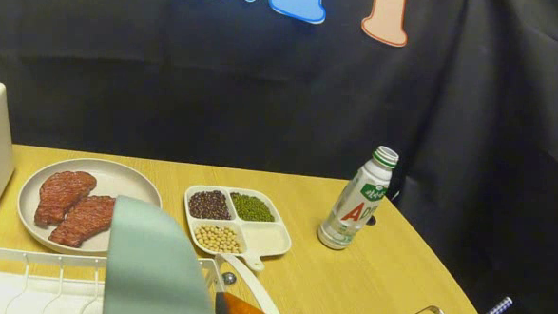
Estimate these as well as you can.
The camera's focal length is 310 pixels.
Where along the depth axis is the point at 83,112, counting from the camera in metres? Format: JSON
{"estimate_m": 0.510}
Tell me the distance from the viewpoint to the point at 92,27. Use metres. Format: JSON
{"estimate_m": 0.442}
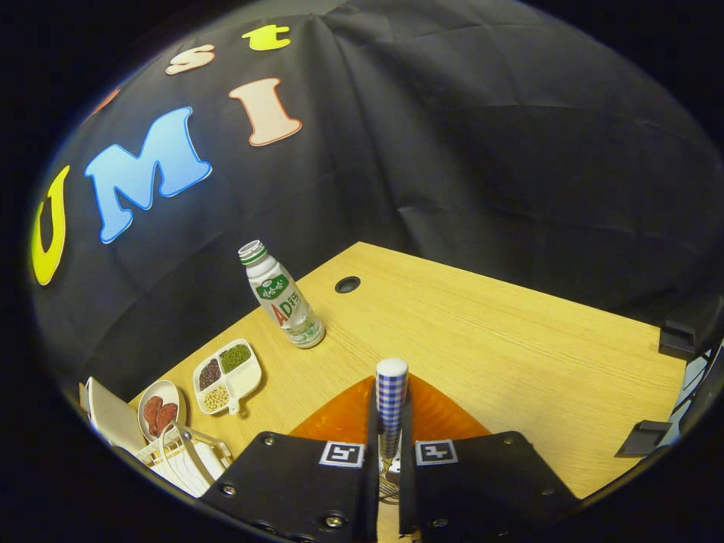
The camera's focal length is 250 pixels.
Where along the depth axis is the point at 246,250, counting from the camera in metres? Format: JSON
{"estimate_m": 0.287}
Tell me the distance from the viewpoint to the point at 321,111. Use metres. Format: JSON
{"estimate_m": 0.644}
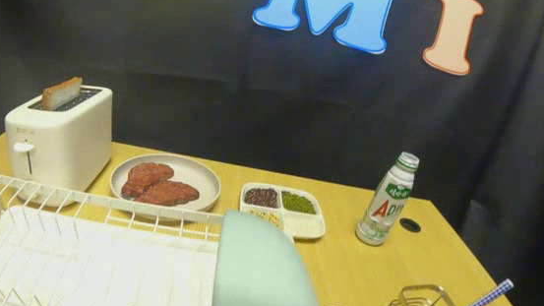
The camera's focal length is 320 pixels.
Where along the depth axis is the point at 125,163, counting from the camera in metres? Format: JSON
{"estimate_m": 0.569}
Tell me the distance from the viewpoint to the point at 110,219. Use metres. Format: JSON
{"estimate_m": 0.450}
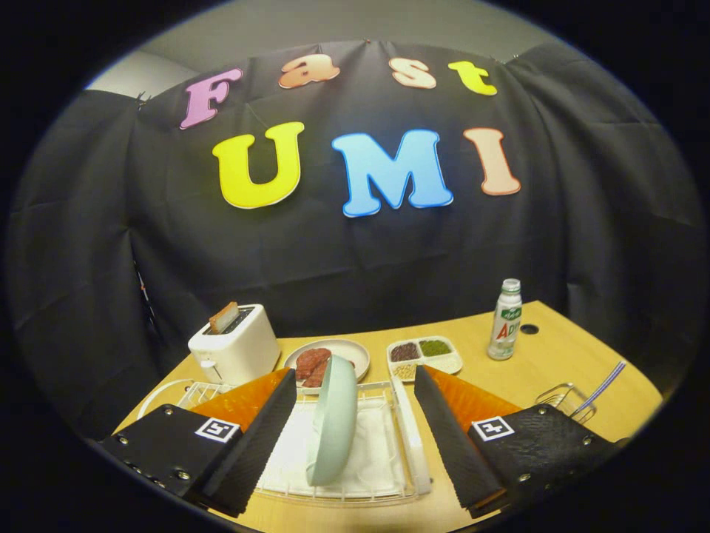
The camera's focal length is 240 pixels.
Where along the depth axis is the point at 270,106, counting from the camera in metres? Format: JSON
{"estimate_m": 0.622}
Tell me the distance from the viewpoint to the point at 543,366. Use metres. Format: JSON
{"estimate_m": 0.341}
